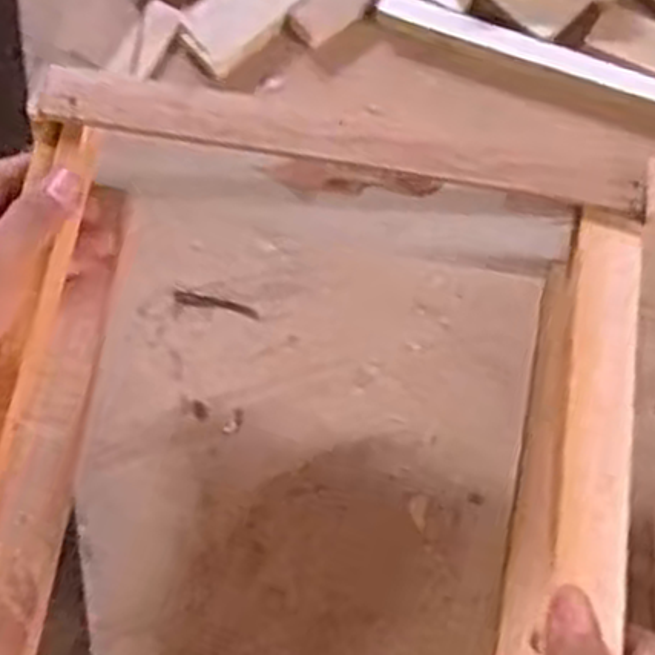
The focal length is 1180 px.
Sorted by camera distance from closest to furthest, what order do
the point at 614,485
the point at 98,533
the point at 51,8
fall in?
1. the point at 614,485
2. the point at 98,533
3. the point at 51,8

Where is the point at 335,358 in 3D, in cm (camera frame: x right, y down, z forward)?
(0.5, 1.8, 72.7)

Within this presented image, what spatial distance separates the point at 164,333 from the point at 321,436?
0.11 meters

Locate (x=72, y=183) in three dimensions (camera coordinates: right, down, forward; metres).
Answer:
(-0.117, -0.066, 0.540)

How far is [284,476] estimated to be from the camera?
2.318ft

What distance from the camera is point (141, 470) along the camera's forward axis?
69.7 cm

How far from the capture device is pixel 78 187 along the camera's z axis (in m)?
0.54

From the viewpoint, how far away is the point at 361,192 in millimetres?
585

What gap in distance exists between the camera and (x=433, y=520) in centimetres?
69.2

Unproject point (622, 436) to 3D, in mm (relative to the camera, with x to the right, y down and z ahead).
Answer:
(125, 46, 510)

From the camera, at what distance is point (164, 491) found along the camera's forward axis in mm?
696

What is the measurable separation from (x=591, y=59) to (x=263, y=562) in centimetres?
39.5

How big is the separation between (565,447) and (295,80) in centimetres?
37.8

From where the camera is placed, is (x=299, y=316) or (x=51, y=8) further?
(x=51, y=8)

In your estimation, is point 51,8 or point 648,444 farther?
point 51,8

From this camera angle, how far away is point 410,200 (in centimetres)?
59.1

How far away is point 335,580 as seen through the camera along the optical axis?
0.69 m

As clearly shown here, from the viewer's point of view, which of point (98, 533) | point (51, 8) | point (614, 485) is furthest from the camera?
point (51, 8)

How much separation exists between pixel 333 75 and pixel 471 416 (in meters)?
0.25

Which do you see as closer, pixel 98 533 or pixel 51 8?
pixel 98 533

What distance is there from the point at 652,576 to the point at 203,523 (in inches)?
9.92

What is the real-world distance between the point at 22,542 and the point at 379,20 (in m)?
0.42

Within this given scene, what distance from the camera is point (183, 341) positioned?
28.56 inches
